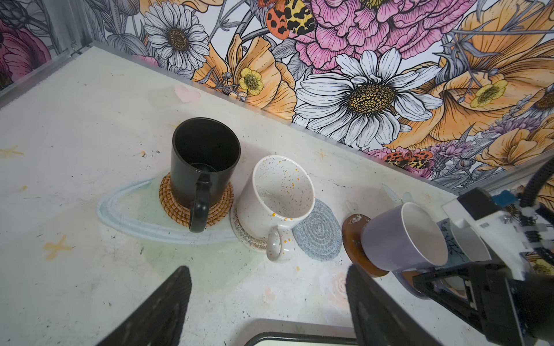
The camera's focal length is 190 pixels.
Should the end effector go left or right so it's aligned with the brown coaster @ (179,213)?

left

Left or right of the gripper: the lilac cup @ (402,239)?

right

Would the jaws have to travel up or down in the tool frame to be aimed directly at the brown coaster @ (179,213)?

down

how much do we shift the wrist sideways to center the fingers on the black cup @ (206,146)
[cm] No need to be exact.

left by 9 centimeters

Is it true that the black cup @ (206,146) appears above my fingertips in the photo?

yes

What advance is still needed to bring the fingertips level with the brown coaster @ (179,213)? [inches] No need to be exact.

6 inches

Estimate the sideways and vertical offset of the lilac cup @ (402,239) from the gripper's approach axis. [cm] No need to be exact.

right by 20 centimeters, down by 13 centimeters

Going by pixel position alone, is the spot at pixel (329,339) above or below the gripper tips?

below

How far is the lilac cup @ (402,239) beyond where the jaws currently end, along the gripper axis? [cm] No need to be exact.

15 centimeters

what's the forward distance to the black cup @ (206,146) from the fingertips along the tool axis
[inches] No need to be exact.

8 inches

